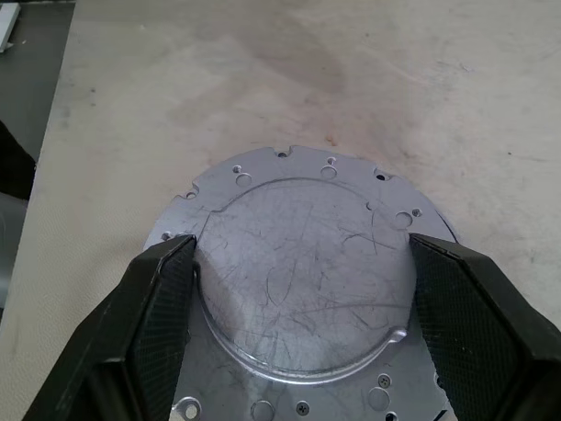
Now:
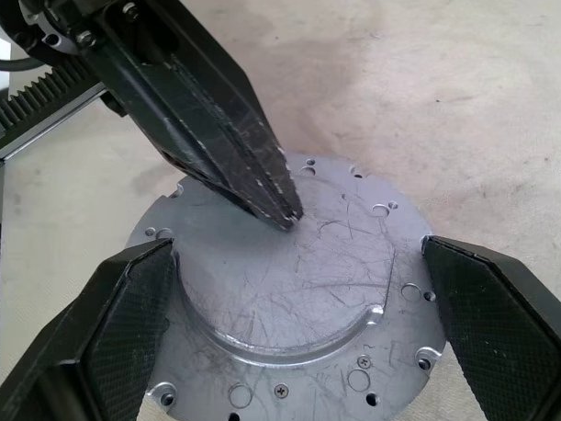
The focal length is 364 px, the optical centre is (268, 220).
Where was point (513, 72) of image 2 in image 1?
out of view
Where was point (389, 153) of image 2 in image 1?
[452, 188]
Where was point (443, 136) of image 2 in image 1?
[506, 189]
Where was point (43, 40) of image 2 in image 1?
out of view
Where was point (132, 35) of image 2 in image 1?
out of view
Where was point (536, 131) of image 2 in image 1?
out of view
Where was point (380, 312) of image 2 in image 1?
moved
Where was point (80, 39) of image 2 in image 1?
out of view
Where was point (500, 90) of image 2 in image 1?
out of view
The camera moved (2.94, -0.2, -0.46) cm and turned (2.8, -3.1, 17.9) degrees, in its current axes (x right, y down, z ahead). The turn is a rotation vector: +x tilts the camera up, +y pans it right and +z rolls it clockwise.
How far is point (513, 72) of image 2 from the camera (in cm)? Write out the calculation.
In image 1: out of view, so can't triangulate
Depth ≈ 17.4 cm
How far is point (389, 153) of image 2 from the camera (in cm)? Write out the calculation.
In image 1: (452, 188)
Lens distortion: small
With the camera's turn undone = (452, 188) rotated by (-2.8, 3.1, -17.9) degrees = (459, 146)
Shift in x = 459 - 389 = 70 px
Pixels from centre = 459 - 268 = 191 px
Depth = (focal length * move right - pixels from centre * move ahead) / shift = (364 * 2.94 - 191 * (-0.46)) / 70 = (1070.16 - (-87.86)) / 70 = 1158.02 / 70 = 16.5 cm
